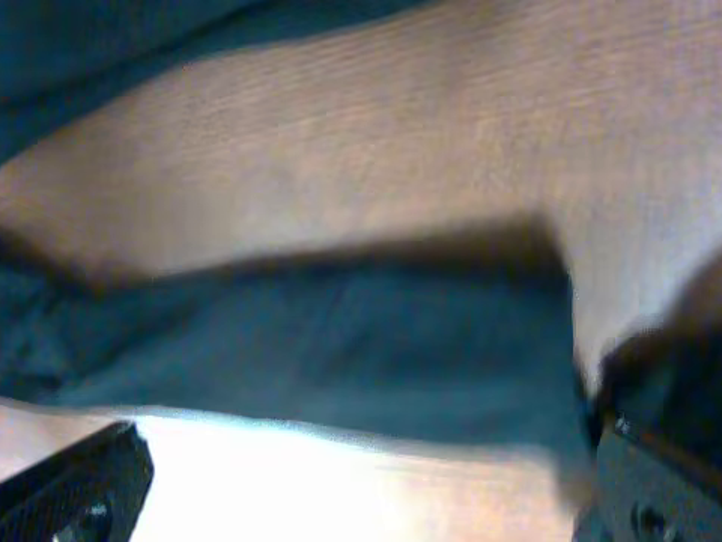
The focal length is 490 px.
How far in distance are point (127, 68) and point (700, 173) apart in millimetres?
276

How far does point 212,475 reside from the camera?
0.344 metres

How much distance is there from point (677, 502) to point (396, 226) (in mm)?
165

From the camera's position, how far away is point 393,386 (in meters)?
0.222

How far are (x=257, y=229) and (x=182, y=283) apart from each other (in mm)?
65

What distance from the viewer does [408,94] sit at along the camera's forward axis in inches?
8.02

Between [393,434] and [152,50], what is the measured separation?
23.1 cm

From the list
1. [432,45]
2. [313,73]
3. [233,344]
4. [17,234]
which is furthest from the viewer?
[17,234]

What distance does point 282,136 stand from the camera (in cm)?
23.7

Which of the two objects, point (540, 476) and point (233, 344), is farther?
point (233, 344)

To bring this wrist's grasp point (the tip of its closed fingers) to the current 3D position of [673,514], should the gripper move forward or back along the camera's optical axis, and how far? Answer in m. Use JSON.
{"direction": "back", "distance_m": 0.022}

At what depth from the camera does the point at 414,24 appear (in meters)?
0.194

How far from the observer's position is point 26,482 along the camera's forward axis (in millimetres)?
67

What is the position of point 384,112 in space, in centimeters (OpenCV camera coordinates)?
(1.0, -6.9, 21.1)

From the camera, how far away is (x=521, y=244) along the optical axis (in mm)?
201

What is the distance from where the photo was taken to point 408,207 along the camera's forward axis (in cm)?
21.9

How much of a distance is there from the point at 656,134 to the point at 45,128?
13.38 inches

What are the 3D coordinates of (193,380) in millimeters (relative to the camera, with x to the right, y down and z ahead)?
(-99, 64, 289)

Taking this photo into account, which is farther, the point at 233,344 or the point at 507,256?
the point at 233,344

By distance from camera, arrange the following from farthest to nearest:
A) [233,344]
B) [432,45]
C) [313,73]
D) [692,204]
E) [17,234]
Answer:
[17,234]
[233,344]
[313,73]
[432,45]
[692,204]

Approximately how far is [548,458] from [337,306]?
12.0cm

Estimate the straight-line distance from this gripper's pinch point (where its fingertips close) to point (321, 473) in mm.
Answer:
220

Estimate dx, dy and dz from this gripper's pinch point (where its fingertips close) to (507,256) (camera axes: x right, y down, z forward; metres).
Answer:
(0.060, -0.041, 0.110)

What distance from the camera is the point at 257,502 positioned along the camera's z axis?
0.330 meters

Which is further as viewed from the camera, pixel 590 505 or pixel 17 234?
pixel 17 234

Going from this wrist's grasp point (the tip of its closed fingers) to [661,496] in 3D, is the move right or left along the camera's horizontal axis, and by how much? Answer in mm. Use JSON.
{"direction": "right", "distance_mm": 46}

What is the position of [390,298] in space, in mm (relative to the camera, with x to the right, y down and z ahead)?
(13, 13, 222)
